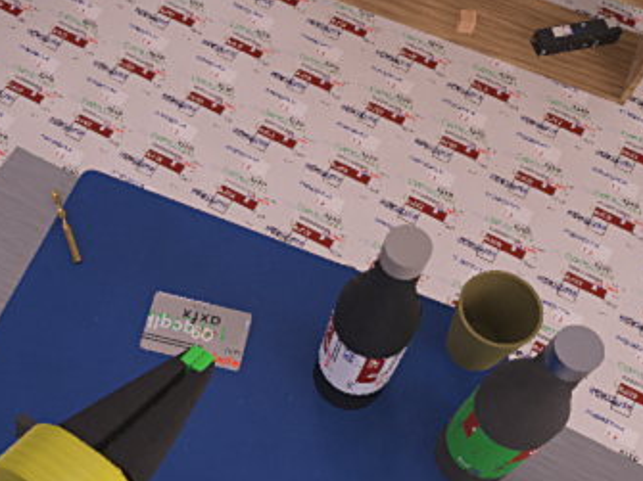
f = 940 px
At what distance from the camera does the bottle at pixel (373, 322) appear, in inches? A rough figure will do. 25 inches
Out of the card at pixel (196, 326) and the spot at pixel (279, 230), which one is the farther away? The spot at pixel (279, 230)
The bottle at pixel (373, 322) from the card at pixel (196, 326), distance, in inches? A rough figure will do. 8 inches
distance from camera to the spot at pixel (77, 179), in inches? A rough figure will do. 33 inches
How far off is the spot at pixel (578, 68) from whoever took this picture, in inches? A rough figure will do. 85 inches
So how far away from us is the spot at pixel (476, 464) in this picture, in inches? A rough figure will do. 28 inches
